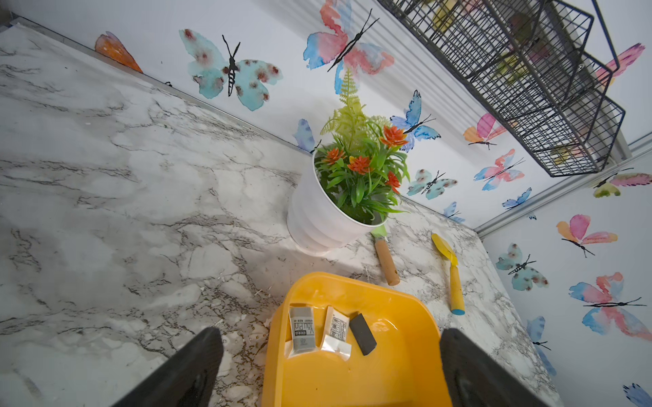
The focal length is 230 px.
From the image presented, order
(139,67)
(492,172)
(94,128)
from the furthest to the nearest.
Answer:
(492,172) → (139,67) → (94,128)

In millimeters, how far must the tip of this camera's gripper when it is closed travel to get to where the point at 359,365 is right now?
254

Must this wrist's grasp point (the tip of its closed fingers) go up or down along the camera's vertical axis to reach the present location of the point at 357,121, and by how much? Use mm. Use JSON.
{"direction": "up", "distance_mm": 157}

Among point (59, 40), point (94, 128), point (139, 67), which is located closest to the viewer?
point (94, 128)

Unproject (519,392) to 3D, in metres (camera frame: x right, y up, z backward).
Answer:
(0.051, -0.046, -0.061)

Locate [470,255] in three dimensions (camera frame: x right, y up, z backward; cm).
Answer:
(42.4, -13.4, -68.6)

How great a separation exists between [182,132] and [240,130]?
9.5cm

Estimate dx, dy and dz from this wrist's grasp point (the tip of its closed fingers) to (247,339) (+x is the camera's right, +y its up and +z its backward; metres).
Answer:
(-0.089, -0.084, -0.153)

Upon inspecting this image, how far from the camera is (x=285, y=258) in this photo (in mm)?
325

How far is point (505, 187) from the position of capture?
2.299 ft

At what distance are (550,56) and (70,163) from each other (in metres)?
0.678

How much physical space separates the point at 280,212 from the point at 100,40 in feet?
1.181

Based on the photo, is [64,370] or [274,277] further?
[274,277]

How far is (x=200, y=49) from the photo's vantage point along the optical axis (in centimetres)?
36.2

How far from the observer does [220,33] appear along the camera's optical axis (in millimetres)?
350

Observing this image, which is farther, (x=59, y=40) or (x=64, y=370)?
(x=59, y=40)

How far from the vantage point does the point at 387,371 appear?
1.044 feet

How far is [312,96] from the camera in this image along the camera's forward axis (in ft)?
1.429

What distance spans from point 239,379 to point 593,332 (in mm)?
872

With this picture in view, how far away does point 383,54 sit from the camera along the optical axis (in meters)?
0.396

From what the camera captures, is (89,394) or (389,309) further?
(389,309)

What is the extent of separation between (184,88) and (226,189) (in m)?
0.216

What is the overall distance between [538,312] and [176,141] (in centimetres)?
99.5

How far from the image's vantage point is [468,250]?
69.8 centimetres

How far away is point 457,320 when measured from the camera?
0.477 m

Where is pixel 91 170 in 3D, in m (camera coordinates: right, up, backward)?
(-0.257, 0.038, -0.246)

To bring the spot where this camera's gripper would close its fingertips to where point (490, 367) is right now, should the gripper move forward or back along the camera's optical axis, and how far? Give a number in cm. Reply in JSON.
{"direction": "back", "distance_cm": 2.6}
